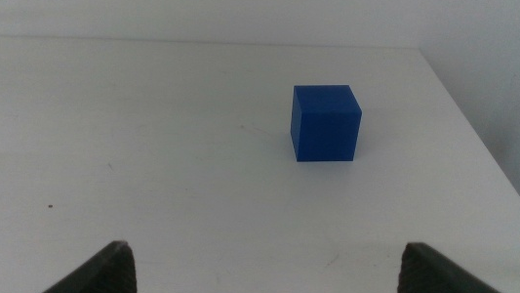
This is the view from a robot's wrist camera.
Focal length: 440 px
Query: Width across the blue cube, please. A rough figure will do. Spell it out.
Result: six centimetres
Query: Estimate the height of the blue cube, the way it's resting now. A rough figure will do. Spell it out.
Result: five centimetres
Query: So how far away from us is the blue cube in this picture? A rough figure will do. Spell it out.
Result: thirty-seven centimetres
